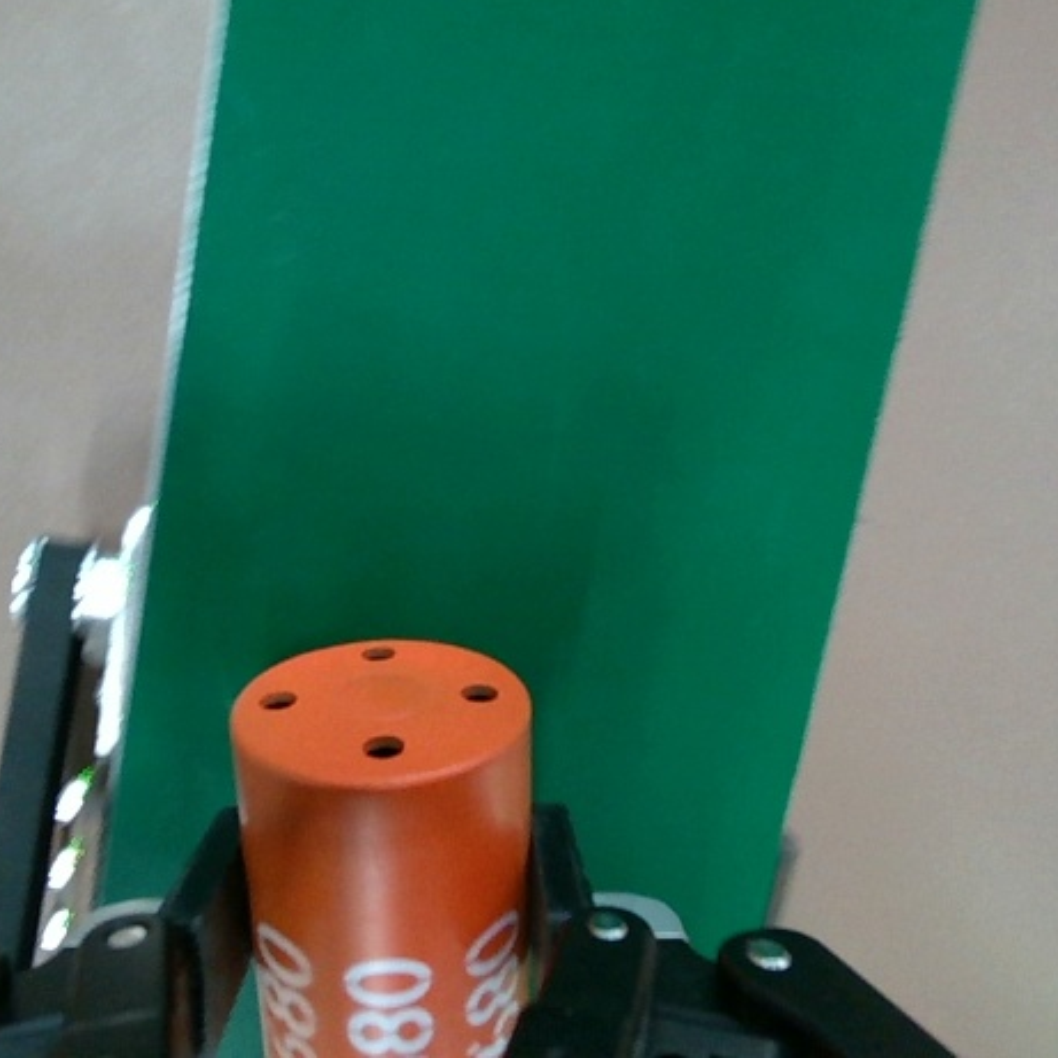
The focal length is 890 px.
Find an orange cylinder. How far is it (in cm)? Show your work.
Position in the image: (379, 749)
Endpoints: (244, 849), (529, 849)
Apparent size = 529 - 244 = 285 px
Physical size ≈ 4.3 cm
Distance = focal length × physical size / apparent size = 890 × 4.3 / 285 = 13.4 cm
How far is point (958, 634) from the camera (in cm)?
29.2
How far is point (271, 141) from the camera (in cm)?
15.8
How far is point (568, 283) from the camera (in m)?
0.17
